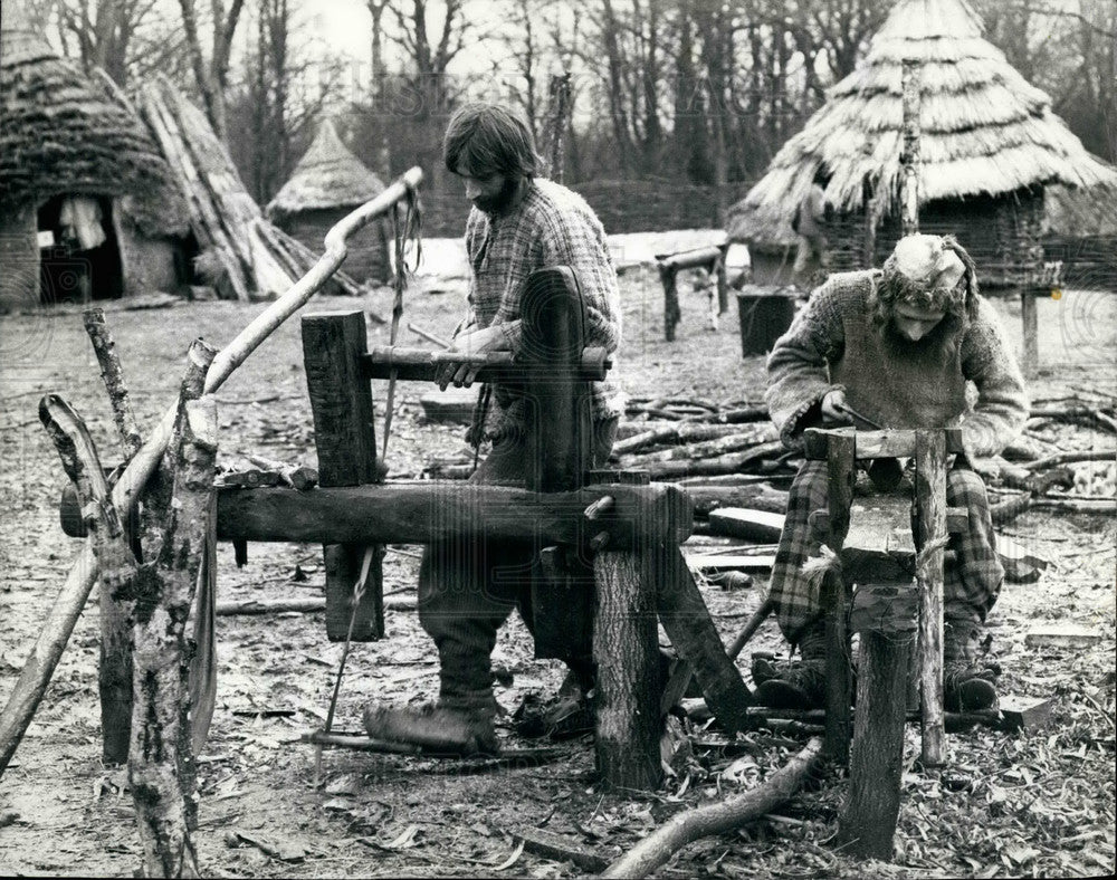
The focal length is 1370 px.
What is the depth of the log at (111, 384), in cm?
343.8
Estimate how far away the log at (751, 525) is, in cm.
634.4
